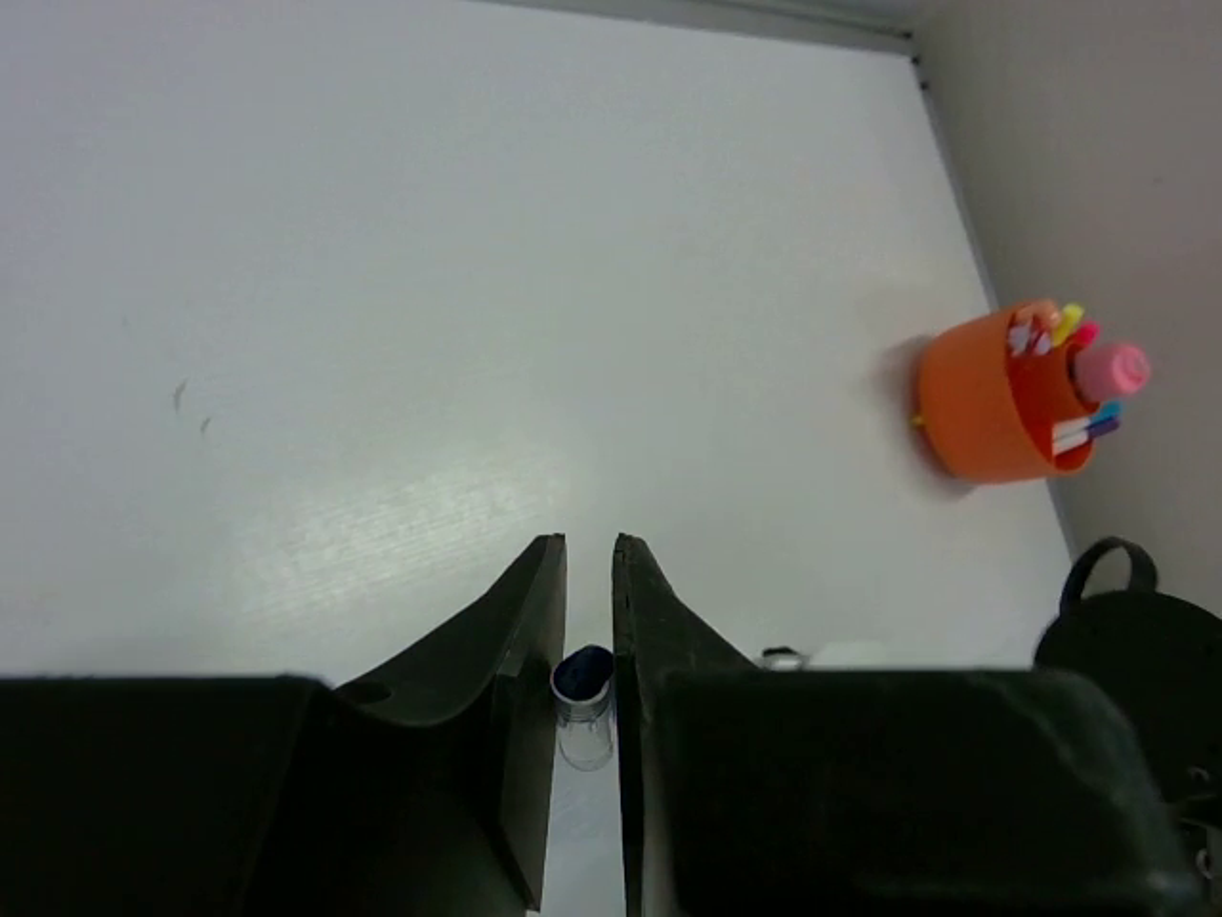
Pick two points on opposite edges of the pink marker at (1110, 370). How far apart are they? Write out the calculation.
Real size ≈ 4.0 cm
Opposite edges: (1105, 346), (1117, 396)
Size in the image = √((1117 - 1105)² + (396 - 346)²) = 51 px
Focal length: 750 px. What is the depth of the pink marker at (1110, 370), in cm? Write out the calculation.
Distance from the camera = focal length · real size / size in the image = 750 · 4.0 / 51 = 58.8 cm
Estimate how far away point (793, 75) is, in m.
0.655
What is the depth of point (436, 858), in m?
0.061
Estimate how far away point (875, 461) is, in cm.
61.8
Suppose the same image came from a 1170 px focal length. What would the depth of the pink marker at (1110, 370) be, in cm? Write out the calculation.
Distance from the camera = focal length · real size / size in the image = 1170 · 4.0 / 51 = 91.8 cm
